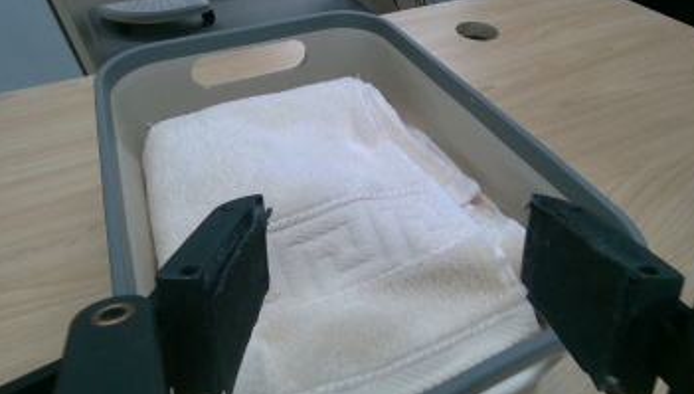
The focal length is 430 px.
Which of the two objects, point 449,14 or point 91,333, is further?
point 449,14

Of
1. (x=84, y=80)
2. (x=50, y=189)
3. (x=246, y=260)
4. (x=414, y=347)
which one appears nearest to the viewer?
(x=246, y=260)

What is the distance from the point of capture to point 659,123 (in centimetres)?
37.4

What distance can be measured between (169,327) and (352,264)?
0.458 ft

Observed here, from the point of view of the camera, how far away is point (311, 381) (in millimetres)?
164

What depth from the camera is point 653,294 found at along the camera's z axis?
6.7 centimetres

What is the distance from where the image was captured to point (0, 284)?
10.05 inches

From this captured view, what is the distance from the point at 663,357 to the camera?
0.07 m

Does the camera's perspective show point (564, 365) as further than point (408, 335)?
Yes

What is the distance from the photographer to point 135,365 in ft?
0.18

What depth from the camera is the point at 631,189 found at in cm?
31.6

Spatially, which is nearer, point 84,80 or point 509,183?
point 509,183

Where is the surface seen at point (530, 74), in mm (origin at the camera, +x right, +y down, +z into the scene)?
(186, -124, 431)

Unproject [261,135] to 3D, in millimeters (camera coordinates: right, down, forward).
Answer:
(-51, -37, 258)

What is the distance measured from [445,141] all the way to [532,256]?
18.1 centimetres

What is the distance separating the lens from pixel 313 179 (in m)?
0.23

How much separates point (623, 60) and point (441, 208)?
1.215 ft

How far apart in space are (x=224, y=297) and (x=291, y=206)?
141 millimetres

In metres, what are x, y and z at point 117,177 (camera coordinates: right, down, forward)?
(-0.107, -0.009, 0.201)

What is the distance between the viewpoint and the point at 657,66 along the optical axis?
1.454ft

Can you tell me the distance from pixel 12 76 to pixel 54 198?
3.682ft

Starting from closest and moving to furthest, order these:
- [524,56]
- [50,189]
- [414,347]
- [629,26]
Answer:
[414,347]
[50,189]
[524,56]
[629,26]

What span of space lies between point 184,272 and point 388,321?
0.437 ft
